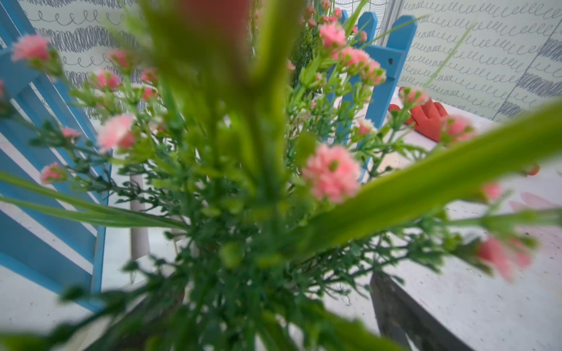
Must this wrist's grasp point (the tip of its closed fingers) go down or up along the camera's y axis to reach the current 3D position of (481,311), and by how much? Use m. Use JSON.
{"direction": "down", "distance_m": 0.053}

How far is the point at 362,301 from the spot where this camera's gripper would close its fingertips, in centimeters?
10.5

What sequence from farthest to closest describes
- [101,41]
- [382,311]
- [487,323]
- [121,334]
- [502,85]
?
[502,85] → [101,41] → [487,323] → [382,311] → [121,334]

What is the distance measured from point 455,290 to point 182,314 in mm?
214

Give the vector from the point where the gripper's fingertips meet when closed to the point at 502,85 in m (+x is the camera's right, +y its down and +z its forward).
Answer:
(0.500, -0.228, 0.340)

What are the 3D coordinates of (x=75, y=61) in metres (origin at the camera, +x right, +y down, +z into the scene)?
(-0.341, -0.173, 0.331)

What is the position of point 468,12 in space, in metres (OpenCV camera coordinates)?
(0.437, -0.341, 0.448)

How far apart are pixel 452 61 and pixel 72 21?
79.0 cm

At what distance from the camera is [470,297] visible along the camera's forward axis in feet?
0.528

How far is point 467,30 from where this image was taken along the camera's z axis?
0.445 metres

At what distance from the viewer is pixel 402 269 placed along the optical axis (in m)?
0.176

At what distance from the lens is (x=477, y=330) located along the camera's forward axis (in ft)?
0.475

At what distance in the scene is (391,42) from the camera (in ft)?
0.577

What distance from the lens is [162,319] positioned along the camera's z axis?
0.239 feet

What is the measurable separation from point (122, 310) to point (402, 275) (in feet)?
0.649

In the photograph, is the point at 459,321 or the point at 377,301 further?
the point at 459,321

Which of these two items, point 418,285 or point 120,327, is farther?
point 418,285

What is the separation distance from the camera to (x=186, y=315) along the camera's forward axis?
62 mm

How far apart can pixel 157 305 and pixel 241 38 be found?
0.088 metres

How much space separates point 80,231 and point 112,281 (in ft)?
0.175

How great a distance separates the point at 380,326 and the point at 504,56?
62.7 cm

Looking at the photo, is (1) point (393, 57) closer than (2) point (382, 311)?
No

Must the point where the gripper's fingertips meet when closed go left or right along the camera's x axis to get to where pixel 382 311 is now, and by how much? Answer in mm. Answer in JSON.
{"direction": "right", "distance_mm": 46}

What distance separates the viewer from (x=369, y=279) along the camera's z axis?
16.6 centimetres

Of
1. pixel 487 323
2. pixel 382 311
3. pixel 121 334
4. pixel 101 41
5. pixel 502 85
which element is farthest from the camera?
pixel 502 85

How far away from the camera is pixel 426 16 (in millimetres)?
513

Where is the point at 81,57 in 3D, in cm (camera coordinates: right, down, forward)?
(-33.2, -18.0, 33.2)
